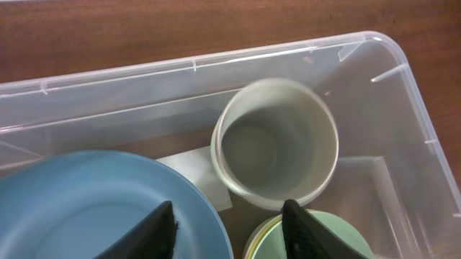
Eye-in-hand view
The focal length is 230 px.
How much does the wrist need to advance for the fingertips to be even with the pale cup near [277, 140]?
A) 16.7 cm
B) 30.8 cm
A) 16.7 cm

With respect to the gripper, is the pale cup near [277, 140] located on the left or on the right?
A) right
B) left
A) right

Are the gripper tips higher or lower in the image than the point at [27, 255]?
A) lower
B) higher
B) higher

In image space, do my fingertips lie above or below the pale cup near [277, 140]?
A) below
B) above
A) below

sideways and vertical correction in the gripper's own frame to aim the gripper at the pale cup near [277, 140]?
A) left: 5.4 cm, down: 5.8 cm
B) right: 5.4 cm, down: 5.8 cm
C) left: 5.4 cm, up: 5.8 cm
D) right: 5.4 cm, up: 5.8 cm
B) right: 5.4 cm, down: 5.8 cm

